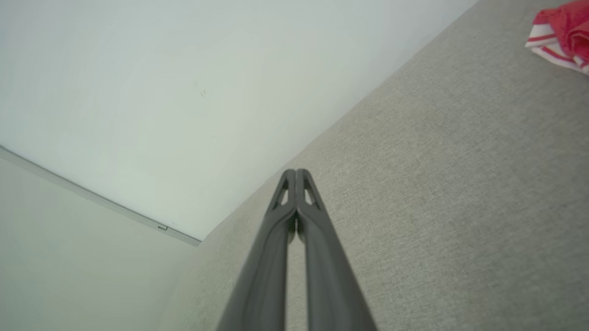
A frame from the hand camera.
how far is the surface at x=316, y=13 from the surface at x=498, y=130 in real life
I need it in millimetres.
436mm
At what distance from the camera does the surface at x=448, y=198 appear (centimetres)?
18.8cm
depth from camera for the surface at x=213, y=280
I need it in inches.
17.7in
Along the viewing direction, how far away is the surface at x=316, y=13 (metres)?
0.483m
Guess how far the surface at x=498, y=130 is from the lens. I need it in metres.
0.188m
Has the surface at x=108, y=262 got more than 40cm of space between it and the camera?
yes
